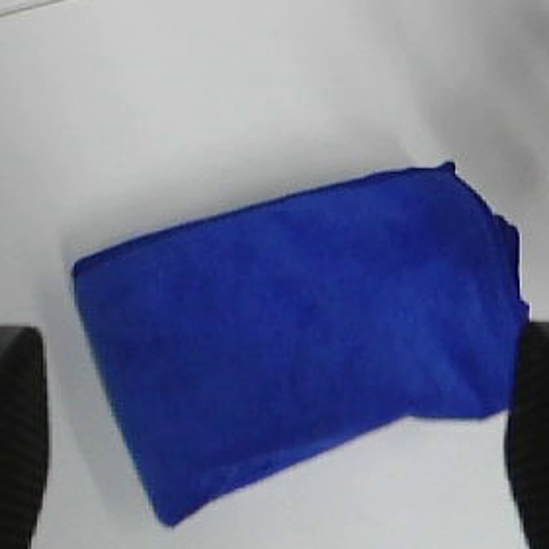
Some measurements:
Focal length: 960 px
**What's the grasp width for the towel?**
Just about 9.8 centimeters.

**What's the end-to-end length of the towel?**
Around 18.1 centimeters long.

